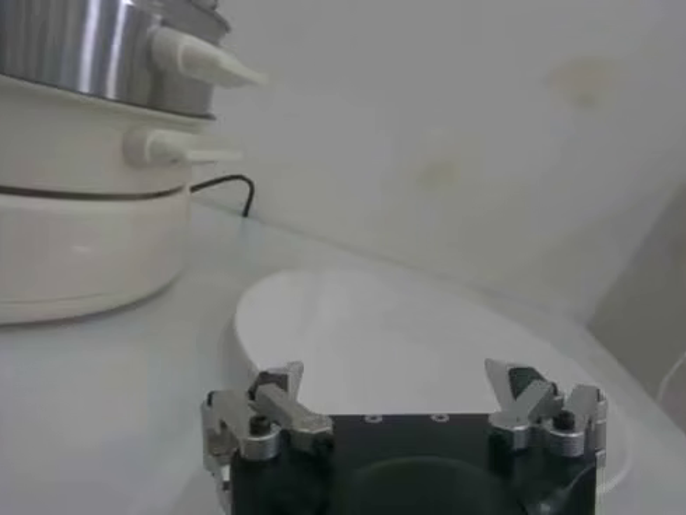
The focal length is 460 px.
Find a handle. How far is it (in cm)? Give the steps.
Position in the image: (185, 56)
Edges: (202, 80), (213, 45)
Apparent size = √((213 - 202)² + (80 - 45)²) = 37 px
Real size ≈ 2.2 cm
Distance = focal length · real size / apparent size = 460 · 2.2 / 37 = 27.4 cm
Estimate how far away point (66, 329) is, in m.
0.303
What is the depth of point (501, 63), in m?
0.624
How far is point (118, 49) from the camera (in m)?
0.264
